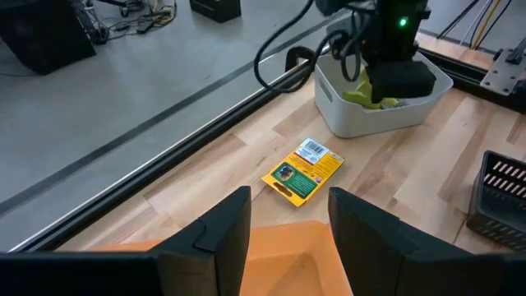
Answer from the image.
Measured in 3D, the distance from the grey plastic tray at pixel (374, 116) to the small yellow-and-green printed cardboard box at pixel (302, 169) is 14.2 centimetres.
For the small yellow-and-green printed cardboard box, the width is 6.9 centimetres.
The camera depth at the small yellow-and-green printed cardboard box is 39.4 centimetres.
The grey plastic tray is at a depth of 41.2 centimetres.
